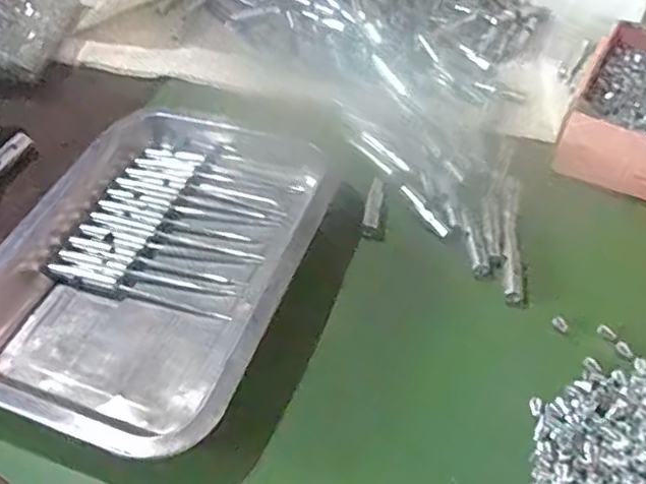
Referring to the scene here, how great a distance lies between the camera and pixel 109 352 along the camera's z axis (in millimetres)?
389

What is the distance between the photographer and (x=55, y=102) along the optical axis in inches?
23.21

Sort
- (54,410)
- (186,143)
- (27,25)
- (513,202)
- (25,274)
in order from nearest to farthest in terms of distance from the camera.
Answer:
1. (54,410)
2. (25,274)
3. (513,202)
4. (186,143)
5. (27,25)

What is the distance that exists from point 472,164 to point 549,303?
123 mm

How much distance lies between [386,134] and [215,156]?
13.3 centimetres

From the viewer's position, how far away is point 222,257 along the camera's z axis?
1.434ft

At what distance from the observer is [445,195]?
45.7 centimetres

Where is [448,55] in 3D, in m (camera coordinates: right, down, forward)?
(0.107, -0.160, 0.558)

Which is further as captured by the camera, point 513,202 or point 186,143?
point 186,143

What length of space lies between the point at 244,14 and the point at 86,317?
0.351 m

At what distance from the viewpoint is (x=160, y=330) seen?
0.397 meters

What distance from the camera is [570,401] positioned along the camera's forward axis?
361 mm

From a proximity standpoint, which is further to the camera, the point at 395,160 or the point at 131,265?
the point at 395,160

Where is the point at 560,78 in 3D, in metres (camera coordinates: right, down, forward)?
(0.197, -0.136, 0.549)

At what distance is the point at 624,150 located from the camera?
437mm

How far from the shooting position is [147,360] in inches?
15.19

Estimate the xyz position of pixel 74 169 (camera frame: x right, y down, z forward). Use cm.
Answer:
(-18.2, -5.3, 46.2)

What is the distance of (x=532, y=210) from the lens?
447 millimetres

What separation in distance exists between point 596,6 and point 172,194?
0.420 meters

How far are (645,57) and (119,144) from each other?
40.7 cm

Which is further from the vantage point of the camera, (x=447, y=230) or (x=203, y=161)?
(x=203, y=161)

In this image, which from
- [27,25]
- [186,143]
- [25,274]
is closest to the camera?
[25,274]

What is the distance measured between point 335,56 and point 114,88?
0.746 feet
